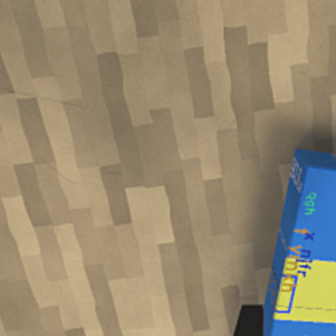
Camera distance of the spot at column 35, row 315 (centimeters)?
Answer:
23.3
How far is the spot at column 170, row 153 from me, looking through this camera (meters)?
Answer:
0.202
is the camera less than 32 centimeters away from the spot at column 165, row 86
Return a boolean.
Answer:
True
